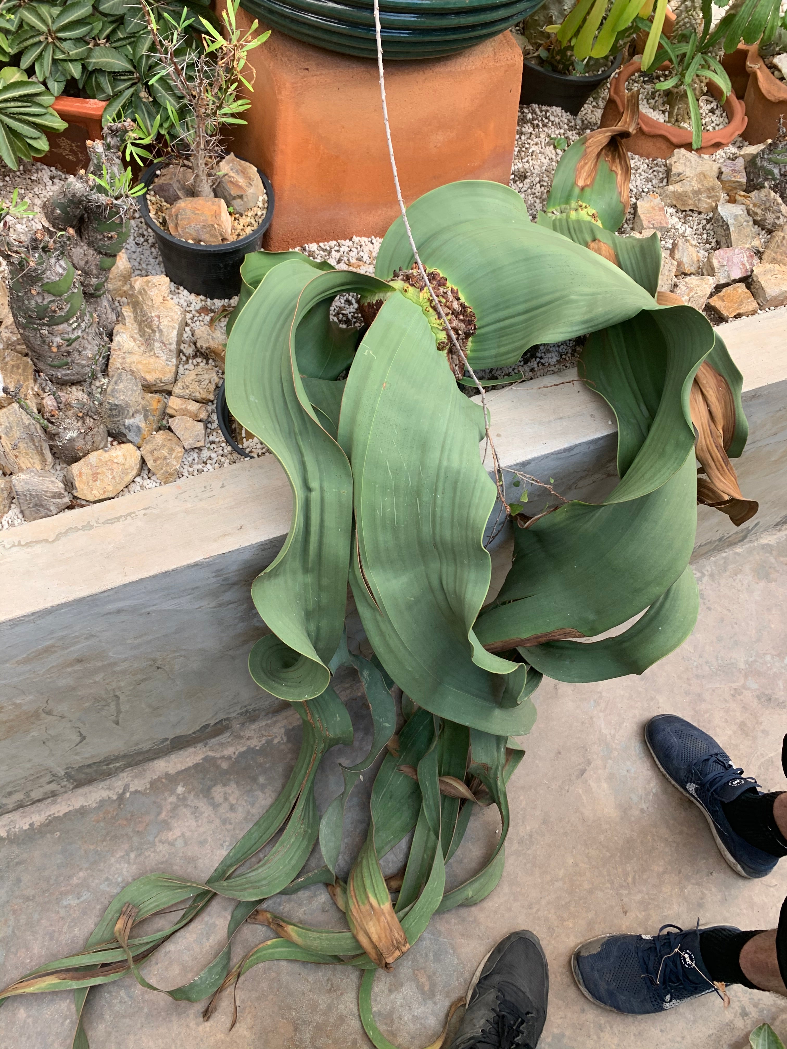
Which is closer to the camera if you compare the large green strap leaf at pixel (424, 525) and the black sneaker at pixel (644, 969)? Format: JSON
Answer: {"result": "large green strap leaf"}
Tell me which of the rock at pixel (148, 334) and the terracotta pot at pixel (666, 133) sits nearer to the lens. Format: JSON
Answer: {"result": "rock"}
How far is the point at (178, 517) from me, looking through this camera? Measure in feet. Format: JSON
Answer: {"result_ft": 4.3}
